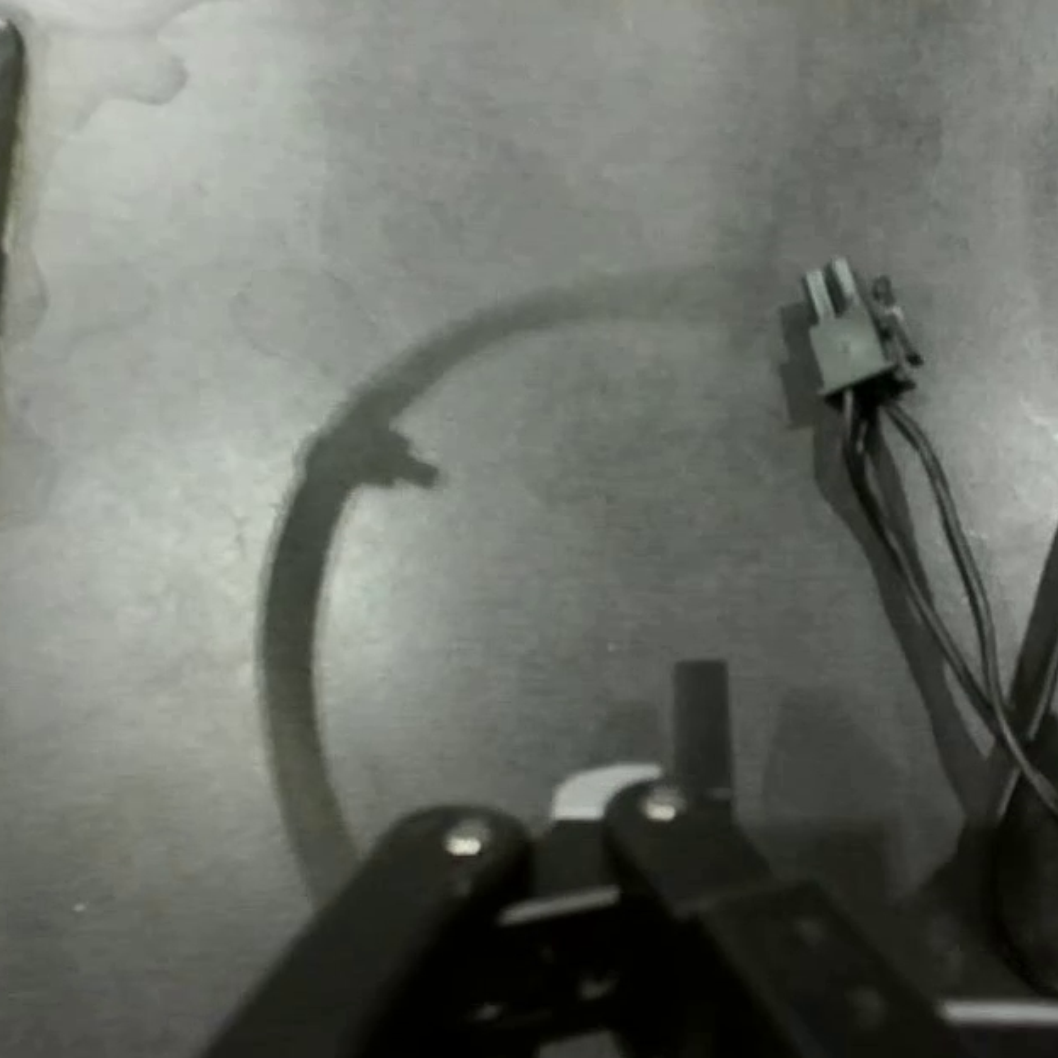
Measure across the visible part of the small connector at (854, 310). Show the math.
Actual span ≈ 2.3 cm
Edge pixels: (842, 259), (875, 391)
Span in pixels = √((875 - 842)² + (391 - 259)²) = 136 px
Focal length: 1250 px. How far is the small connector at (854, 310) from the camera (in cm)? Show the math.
Depth = focal length × actual span / span in pixels = 1250 × 2.3 / 136 = 21.1 cm
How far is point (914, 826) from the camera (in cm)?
20.2
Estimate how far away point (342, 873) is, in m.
0.205
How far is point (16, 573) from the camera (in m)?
0.210
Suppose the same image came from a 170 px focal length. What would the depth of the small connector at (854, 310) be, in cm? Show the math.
Depth = focal length × actual span / span in pixels = 170 × 2.3 / 136 = 2.9 cm
